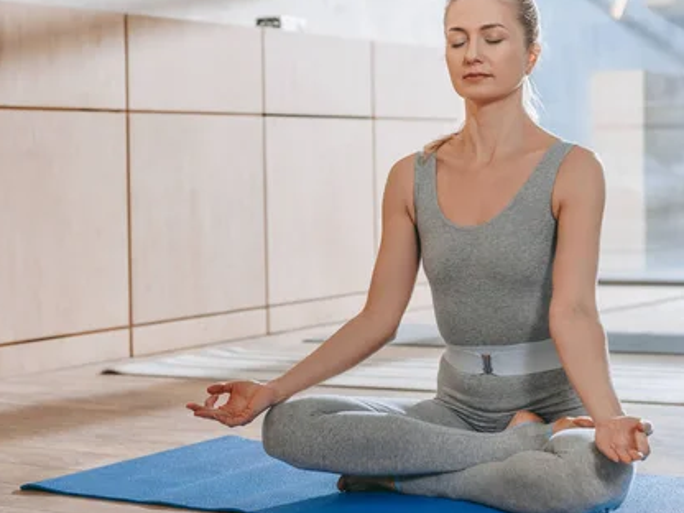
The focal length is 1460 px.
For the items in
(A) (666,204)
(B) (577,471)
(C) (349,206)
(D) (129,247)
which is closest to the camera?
(B) (577,471)

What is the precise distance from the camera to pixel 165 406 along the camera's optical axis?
348 centimetres

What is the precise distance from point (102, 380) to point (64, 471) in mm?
1299

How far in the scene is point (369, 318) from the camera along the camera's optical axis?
91.9 inches

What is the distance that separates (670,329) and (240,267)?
58.0 inches

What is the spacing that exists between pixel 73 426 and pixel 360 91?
2772 mm

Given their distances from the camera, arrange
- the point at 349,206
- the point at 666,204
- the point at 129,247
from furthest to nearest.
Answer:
1. the point at 666,204
2. the point at 349,206
3. the point at 129,247

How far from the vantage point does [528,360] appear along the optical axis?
2.29 m

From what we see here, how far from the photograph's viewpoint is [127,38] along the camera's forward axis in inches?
177

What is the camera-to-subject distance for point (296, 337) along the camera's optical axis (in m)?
5.02

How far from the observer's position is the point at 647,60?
667cm

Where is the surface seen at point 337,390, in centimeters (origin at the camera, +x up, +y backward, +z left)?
(-34, -374, 1)

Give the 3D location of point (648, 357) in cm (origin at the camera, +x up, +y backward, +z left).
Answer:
(-29, -425, -89)

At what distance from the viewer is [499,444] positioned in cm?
222

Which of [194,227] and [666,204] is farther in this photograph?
[666,204]

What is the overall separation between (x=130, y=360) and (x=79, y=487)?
193 cm

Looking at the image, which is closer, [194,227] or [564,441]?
[564,441]

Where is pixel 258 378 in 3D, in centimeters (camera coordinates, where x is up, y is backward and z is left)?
(-33, -399, 23)

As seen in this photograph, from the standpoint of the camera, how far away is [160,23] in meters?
4.65

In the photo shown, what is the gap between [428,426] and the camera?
7.33 ft

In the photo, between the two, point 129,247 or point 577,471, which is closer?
point 577,471

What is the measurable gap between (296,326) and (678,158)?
88.6 inches

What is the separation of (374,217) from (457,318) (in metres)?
3.50
